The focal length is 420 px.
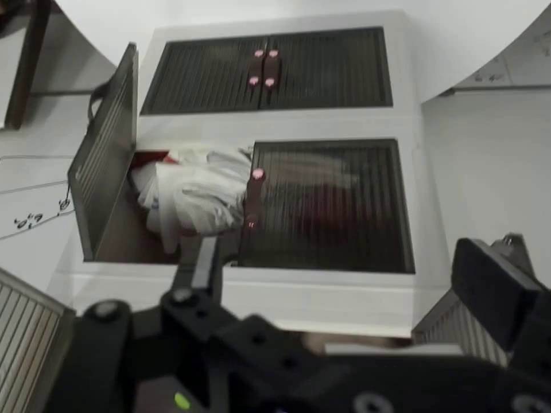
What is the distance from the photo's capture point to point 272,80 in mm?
674

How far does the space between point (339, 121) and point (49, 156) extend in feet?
2.742

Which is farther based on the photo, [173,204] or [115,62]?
[115,62]

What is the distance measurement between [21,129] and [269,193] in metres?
0.944

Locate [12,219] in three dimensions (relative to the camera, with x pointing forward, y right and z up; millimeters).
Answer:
(984, -630, -31)

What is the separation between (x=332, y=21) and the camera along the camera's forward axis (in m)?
0.752

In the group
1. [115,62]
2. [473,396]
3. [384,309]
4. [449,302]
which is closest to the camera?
[473,396]

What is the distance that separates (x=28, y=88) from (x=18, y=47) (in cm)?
14.2

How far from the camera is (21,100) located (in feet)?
3.908

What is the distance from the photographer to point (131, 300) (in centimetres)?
47.7

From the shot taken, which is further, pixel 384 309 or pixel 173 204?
pixel 173 204

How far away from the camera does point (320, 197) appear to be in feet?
1.787

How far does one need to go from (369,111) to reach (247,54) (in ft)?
0.831

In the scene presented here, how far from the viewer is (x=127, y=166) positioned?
2.007ft

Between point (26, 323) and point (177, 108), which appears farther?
point (177, 108)

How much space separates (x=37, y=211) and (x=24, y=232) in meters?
0.058

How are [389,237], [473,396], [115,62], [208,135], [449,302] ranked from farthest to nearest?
[115,62] → [208,135] → [389,237] → [449,302] → [473,396]

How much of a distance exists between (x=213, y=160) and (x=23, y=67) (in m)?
0.943

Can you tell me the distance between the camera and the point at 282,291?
0.463 metres

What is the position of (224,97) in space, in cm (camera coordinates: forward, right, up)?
(67.4, -8.3, 17.5)

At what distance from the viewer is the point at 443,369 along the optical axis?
93mm

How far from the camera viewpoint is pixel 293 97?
25.65 inches

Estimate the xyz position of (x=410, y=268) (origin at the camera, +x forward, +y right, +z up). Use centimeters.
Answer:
(47.0, 14.7, -6.9)
